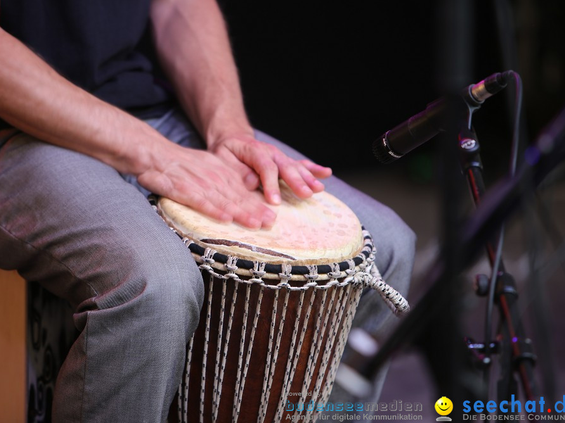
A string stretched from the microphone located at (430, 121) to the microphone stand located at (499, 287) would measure 0.2m.
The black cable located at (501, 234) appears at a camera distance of 1.2m.
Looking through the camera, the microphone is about 1.2m away.
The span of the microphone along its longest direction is 0.2m.
